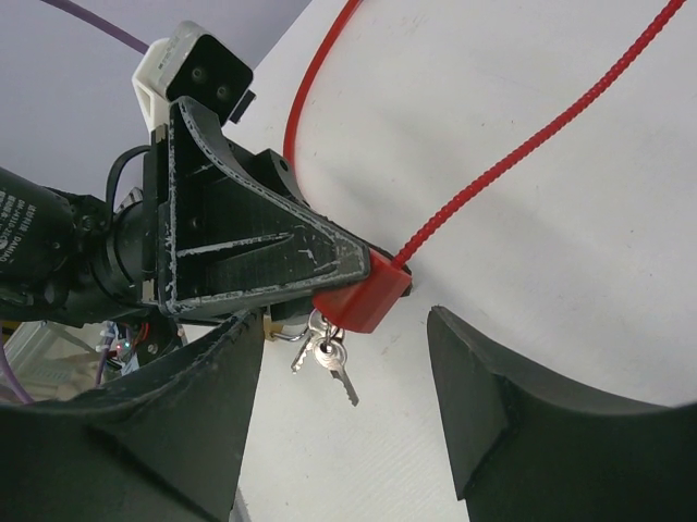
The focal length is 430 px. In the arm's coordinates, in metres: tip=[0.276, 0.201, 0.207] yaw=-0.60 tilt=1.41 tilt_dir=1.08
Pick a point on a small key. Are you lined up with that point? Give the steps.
Small key: pixel (330, 353)
Spot straight below the gripper: (503, 401)
Gap right in the image ≈ -0.021 m
Gap up in the image ≈ -0.006 m (as if seen from straight overhead; perspective puts the point's pixel above the landing spot)
Image right, in the arm's axes = (cos(yaw), sin(yaw)) = (cos(-0.60), sin(-0.60)) = (0.825, -0.565)
Image up, in the arm's axes = (-sin(yaw), cos(yaw)) = (0.565, 0.825)
Move = gap right × image right + gap up × image up = -0.021 × (0.825, -0.565) + (-0.006) × (0.565, 0.825) = (-0.021, 0.007) m
Target = tip + move = (0.276, 0.201) + (-0.021, 0.007) = (0.255, 0.208) m
Distance to move = √((-0.021)² + 0.007²) = 0.022 m
Lined up (within 0.02 m)? 0.022 ≥ 0.02, so no
